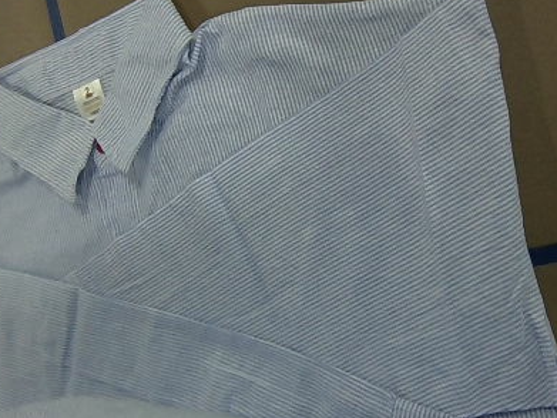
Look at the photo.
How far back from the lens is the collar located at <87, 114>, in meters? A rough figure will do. 0.47 m.
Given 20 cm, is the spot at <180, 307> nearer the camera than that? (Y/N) N.
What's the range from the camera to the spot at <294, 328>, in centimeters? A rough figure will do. 40 cm.
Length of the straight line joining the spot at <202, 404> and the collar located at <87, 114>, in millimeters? 212 mm.
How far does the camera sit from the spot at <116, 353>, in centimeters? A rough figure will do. 47 cm.
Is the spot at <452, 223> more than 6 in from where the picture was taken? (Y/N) Y.
